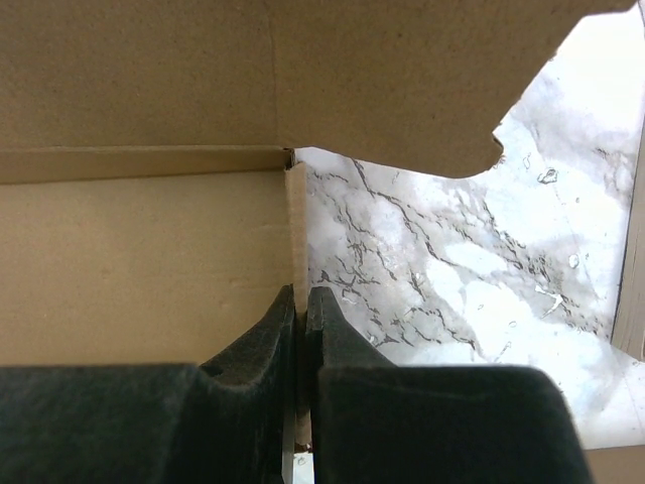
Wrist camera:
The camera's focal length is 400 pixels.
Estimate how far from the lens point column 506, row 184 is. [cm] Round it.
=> Maybe 17 centimeters.
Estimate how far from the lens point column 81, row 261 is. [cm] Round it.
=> Maybe 16 centimeters.
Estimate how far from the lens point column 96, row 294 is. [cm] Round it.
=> Maybe 17 centimeters.
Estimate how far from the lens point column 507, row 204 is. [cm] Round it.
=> Maybe 17 centimeters.
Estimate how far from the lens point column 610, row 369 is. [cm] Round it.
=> Maybe 19 centimeters.
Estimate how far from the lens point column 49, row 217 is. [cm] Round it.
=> Maybe 16 centimeters.
